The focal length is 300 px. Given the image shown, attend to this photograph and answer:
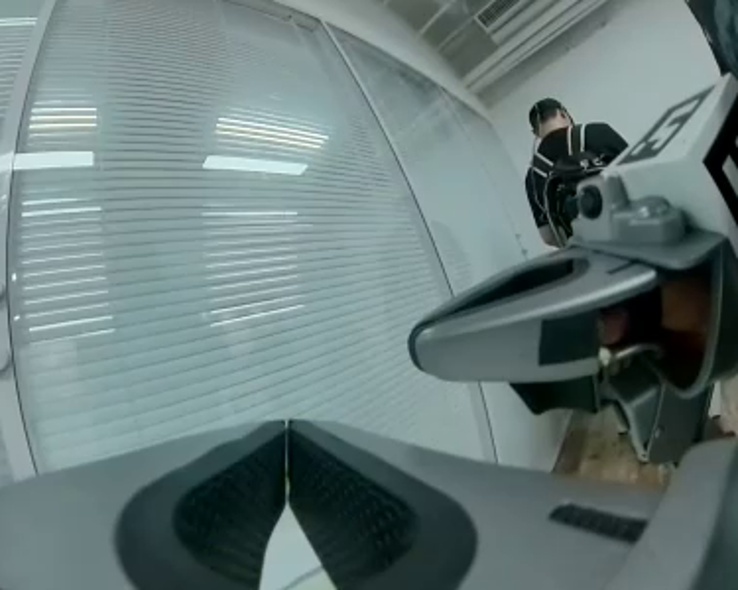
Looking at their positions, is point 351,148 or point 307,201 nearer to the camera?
point 307,201

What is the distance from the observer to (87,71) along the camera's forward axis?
0.301 m

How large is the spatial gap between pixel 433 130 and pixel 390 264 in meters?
0.878

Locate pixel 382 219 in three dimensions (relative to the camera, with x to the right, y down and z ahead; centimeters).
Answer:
(4.0, -19.9, 78.6)

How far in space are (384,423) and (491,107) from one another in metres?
2.567

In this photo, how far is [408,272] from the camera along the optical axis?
79.1cm

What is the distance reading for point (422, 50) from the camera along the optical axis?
1.814 m

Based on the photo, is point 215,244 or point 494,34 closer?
point 215,244

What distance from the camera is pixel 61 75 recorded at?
26.3 centimetres

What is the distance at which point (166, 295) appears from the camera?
35.9 cm

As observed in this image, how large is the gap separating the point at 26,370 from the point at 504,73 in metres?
3.044

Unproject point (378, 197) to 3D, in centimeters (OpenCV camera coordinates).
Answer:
(3.3, -26.5, 80.3)

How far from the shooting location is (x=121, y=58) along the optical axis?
13.92 inches

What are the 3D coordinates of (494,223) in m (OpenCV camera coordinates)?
(0.595, -0.324, 1.384)

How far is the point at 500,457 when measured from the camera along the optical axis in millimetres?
845

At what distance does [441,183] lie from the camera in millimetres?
1112

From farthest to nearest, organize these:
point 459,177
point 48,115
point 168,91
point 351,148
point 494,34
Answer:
point 494,34
point 459,177
point 351,148
point 168,91
point 48,115

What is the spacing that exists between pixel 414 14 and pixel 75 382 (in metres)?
2.781

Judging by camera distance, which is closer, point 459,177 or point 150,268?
point 150,268

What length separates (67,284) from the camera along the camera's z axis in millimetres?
257

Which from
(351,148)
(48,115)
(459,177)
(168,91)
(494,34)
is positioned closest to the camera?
(48,115)

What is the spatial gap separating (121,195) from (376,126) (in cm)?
83.6

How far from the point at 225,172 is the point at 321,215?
228 mm
